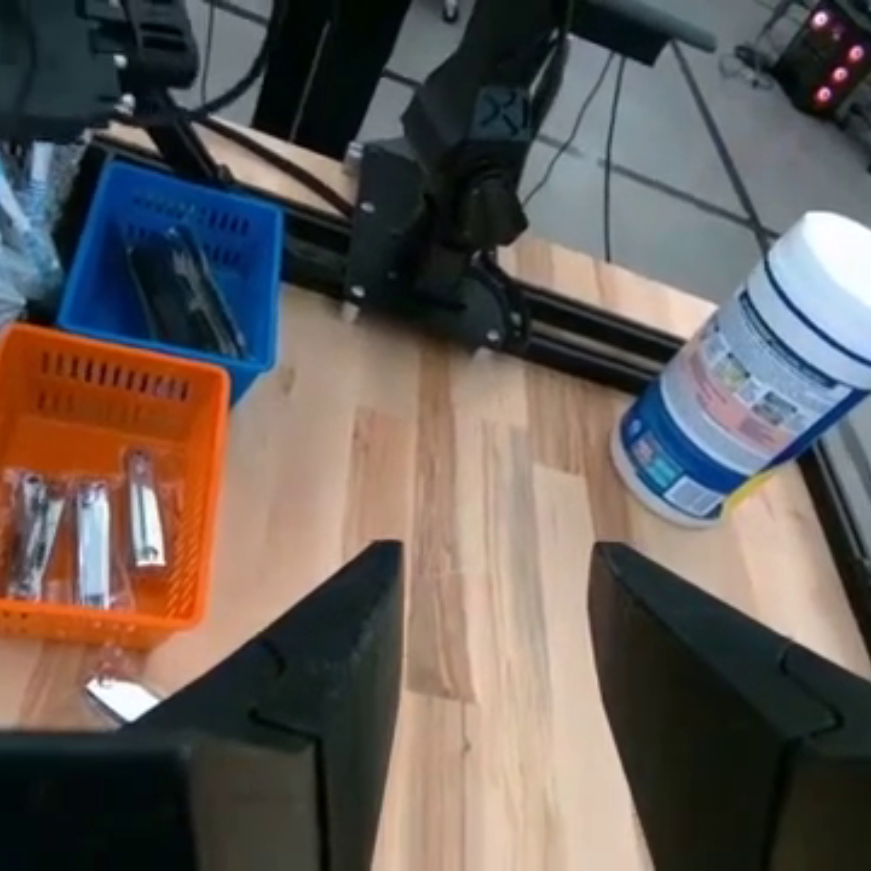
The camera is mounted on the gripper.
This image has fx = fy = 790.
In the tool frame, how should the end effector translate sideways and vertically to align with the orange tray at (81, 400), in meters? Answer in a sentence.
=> To center the orange tray at (81, 400) on the tool axis, the gripper moves 0.193 meters to the left and 0.072 meters down.
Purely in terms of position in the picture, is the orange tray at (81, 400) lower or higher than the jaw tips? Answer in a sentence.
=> The orange tray at (81, 400) is higher in the picture.
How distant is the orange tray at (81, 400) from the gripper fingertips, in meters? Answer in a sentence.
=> The distance separating the orange tray from the fingertips is 0.365 meters.
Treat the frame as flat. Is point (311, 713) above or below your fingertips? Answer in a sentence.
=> Point (311, 713) appears below the fingertips in the frame.
